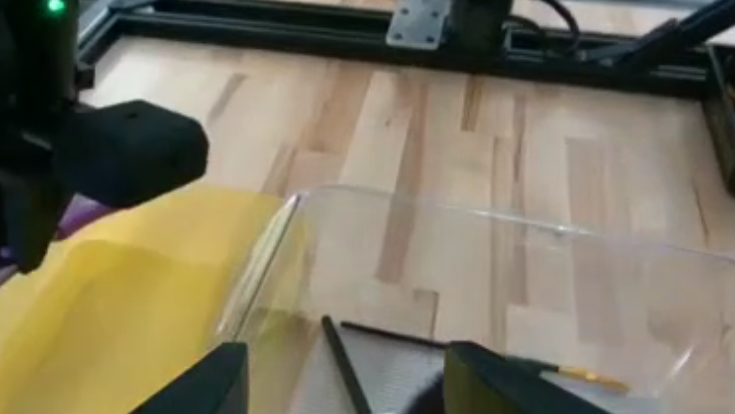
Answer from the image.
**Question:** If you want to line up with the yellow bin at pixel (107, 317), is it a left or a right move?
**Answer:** left

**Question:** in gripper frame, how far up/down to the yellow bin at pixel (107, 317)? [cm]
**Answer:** 12.7 down

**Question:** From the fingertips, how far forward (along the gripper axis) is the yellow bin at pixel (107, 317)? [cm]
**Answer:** 28.4

